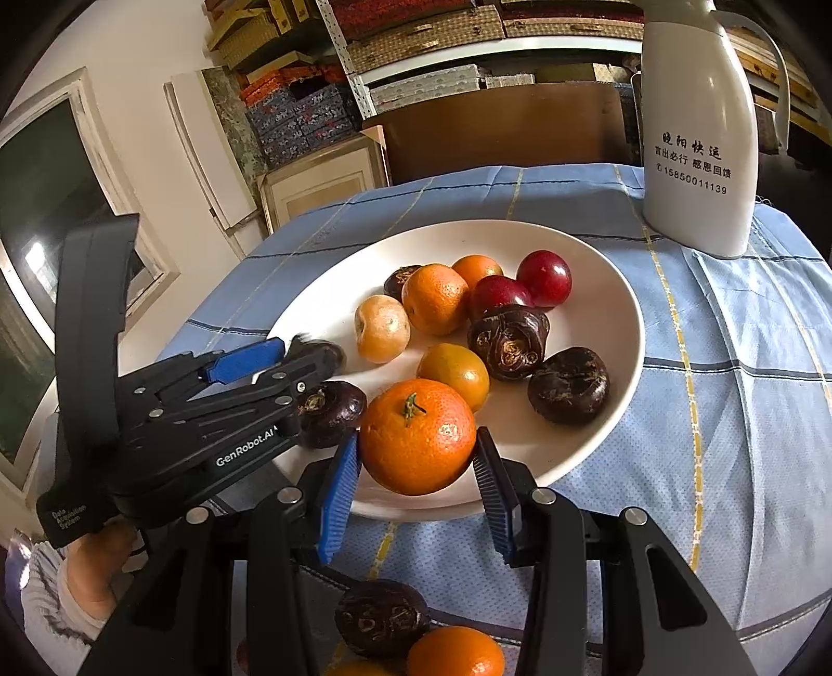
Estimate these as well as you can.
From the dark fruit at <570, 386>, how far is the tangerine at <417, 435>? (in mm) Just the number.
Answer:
76
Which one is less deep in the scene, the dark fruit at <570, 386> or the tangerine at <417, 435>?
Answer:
tangerine
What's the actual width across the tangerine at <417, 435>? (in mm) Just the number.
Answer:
42
